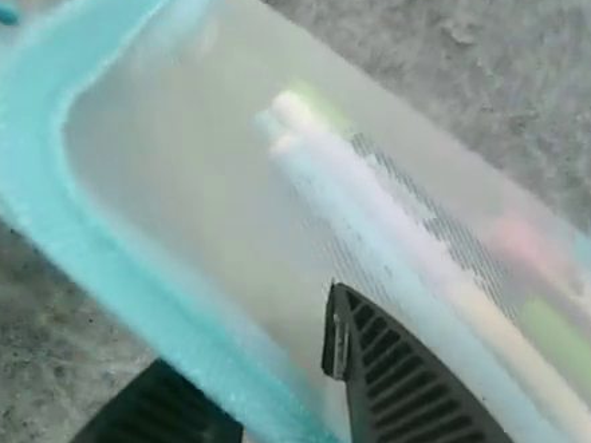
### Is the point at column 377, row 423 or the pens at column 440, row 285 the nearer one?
The point at column 377, row 423

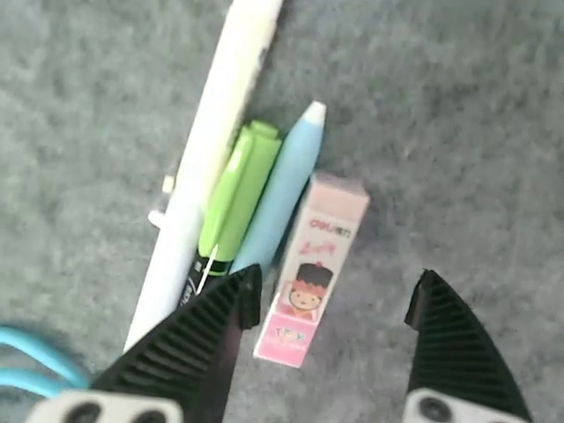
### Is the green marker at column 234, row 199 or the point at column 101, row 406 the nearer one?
The point at column 101, row 406

